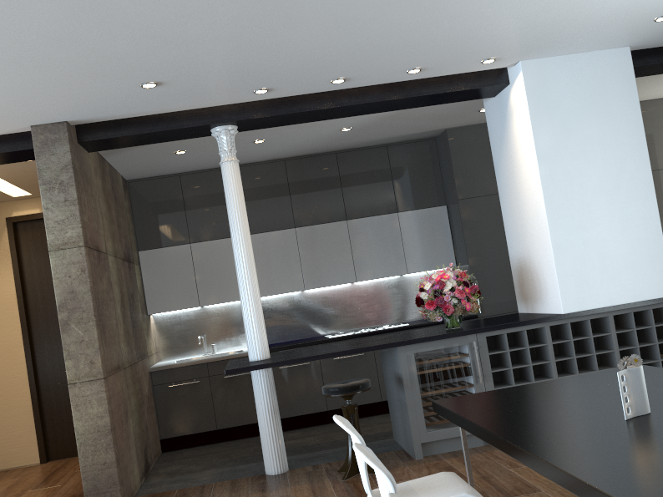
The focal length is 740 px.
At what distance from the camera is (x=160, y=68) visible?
4793mm

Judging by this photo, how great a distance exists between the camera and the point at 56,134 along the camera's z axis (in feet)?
18.4

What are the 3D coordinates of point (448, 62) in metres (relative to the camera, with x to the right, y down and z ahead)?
(0.90, -1.43, 5.75)

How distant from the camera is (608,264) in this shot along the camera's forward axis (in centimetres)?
600

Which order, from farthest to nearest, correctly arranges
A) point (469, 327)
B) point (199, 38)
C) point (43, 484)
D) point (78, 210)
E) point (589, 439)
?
1. point (43, 484)
2. point (469, 327)
3. point (78, 210)
4. point (199, 38)
5. point (589, 439)

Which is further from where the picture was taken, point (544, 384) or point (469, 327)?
point (469, 327)

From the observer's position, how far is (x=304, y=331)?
344 inches

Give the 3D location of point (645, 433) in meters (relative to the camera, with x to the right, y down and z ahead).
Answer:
(1.11, 0.65, 2.62)

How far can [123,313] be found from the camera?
6775 mm

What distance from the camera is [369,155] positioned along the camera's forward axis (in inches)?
338

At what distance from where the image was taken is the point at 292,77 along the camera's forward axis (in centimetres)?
546

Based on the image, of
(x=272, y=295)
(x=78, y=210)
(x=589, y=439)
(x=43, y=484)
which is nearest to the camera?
(x=589, y=439)

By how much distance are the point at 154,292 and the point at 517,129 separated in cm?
428

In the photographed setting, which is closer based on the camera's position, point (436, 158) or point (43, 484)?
point (43, 484)

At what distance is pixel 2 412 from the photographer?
817 centimetres

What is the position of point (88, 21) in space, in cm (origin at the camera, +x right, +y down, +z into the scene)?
(-127, -119, 389)

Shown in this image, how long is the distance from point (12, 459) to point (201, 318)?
261 cm

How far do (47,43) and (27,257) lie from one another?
4.89 m

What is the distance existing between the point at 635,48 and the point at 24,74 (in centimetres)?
475

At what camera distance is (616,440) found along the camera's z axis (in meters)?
2.58

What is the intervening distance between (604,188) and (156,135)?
3.67 m

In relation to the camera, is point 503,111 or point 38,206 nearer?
point 503,111

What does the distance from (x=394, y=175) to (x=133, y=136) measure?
3.51m
